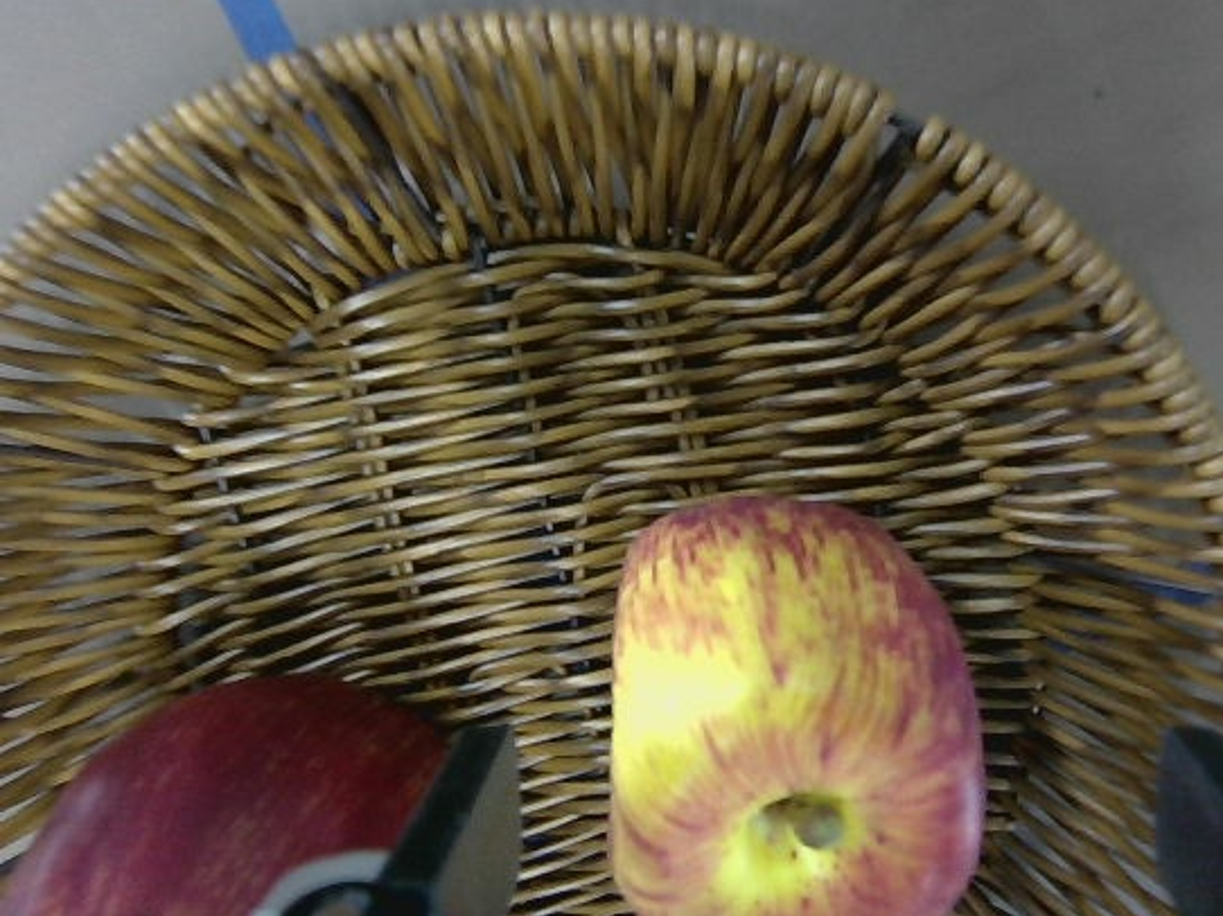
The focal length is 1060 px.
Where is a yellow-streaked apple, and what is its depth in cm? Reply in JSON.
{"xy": [799, 779], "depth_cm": 15.7}
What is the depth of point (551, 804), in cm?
23.4
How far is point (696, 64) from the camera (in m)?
0.162
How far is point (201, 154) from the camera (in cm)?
17.4
